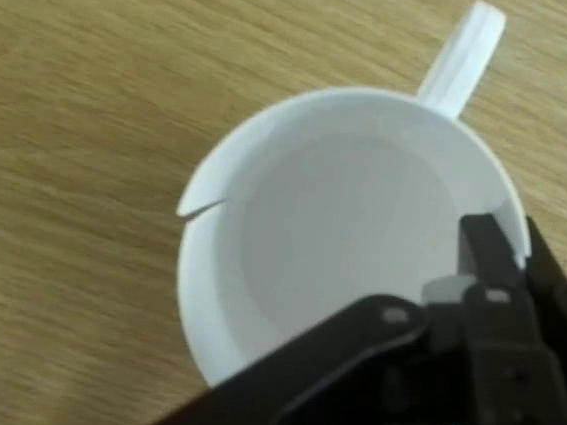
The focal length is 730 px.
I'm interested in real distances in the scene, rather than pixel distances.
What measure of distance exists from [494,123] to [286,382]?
0.464ft

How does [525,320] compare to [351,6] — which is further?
[351,6]

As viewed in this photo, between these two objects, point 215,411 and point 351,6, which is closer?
point 215,411

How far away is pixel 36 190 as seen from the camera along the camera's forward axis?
224 millimetres

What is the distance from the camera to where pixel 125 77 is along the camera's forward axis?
0.714 feet

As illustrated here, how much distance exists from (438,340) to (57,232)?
0.460 feet

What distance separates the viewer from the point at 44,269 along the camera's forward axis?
229 mm

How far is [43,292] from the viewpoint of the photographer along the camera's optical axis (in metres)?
0.23

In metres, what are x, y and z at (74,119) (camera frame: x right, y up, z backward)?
(-0.060, 0.027, -0.220)

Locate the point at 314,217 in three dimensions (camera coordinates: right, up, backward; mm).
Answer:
(8, -1, -184)

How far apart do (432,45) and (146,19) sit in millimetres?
84

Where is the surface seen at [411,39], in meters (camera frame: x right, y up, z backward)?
(0.038, 0.052, -0.215)

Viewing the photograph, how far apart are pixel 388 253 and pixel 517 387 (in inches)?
3.58

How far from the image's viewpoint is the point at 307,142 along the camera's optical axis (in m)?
0.18

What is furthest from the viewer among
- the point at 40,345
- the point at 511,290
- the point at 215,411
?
the point at 40,345

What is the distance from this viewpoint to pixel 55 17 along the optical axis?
0.21 metres

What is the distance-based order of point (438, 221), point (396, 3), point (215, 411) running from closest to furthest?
point (215, 411), point (438, 221), point (396, 3)

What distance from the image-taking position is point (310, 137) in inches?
7.02

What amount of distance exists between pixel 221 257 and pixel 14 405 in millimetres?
95

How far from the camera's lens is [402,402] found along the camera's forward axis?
122mm

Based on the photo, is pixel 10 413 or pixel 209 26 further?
pixel 10 413

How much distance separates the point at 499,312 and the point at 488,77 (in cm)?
11.6

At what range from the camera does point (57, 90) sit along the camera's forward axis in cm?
21.8
